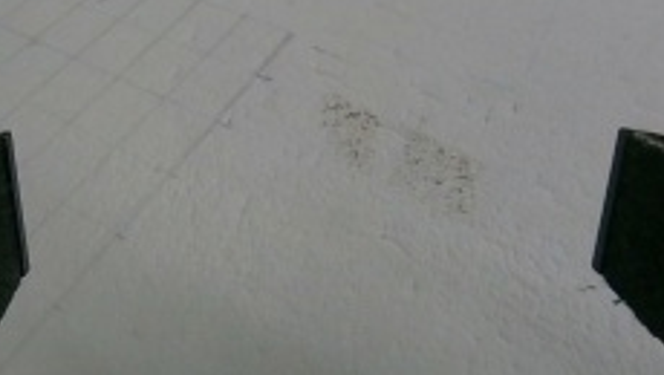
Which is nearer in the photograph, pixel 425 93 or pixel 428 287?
pixel 428 287

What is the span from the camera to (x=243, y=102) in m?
0.19

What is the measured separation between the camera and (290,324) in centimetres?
15.2

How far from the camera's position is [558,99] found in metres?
0.20

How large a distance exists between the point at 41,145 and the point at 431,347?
122mm

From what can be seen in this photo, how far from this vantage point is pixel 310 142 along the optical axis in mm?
186

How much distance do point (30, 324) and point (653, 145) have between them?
133 mm

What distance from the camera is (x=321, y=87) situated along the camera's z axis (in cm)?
20.0

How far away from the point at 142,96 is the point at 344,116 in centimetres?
6.4

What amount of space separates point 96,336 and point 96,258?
0.070ft

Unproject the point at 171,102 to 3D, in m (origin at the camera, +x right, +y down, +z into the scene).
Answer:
(-0.051, -0.027, 0.192)

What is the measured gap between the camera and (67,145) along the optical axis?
7.02 inches

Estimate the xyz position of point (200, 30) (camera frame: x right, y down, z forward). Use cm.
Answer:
(-4.6, -5.6, 21.4)

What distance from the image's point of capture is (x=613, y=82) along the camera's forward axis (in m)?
0.21

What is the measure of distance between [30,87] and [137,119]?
4.0 cm

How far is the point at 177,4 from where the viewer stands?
0.22 metres

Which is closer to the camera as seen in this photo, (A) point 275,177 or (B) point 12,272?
(B) point 12,272

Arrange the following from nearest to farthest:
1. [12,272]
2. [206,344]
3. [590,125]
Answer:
1. [12,272]
2. [206,344]
3. [590,125]

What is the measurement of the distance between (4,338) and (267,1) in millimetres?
144

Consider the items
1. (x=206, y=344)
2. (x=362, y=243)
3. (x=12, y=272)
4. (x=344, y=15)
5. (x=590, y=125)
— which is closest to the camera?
(x=12, y=272)

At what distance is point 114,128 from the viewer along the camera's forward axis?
18.4 cm

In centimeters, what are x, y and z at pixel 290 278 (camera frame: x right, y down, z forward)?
(-1.1, 2.2, 15.9)

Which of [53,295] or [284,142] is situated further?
[284,142]
